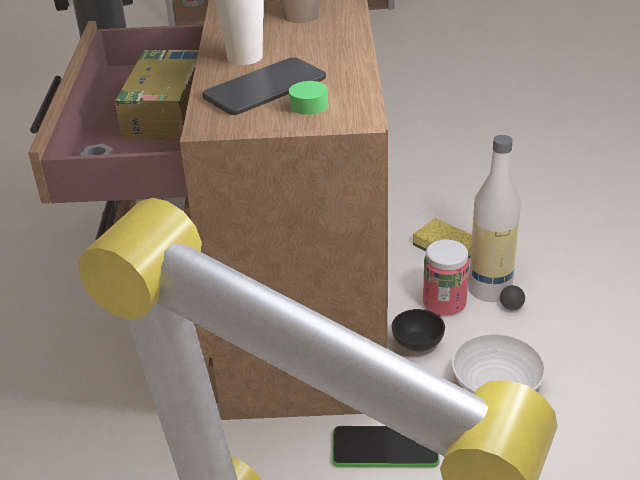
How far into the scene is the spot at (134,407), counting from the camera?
4.7 feet
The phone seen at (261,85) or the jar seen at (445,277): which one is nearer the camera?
The phone
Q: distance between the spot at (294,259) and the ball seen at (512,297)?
1.6 feet
